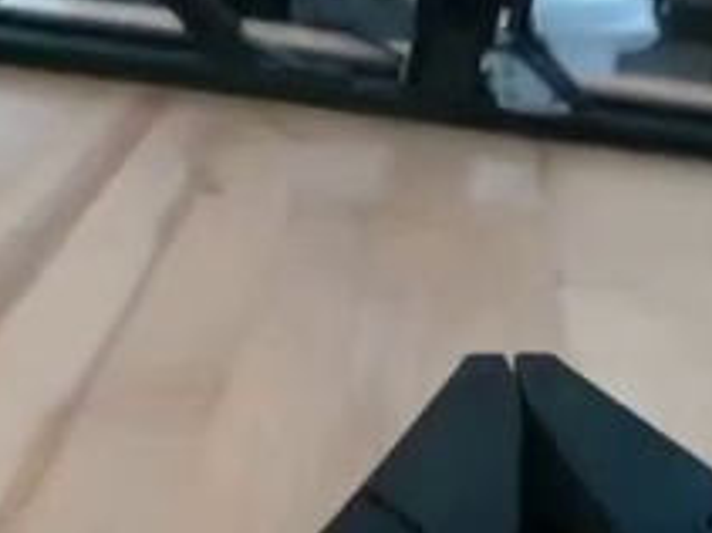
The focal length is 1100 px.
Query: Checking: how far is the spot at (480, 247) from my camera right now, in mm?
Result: Approx. 554 millimeters
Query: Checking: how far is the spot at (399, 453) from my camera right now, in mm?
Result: Approx. 83 millimeters
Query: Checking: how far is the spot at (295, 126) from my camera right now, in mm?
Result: Approx. 676 millimeters
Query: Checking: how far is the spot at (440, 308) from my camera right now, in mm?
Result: Approx. 493 millimeters
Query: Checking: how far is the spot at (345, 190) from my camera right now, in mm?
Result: Approx. 595 millimeters
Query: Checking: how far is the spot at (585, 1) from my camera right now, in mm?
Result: Approx. 2261 millimeters
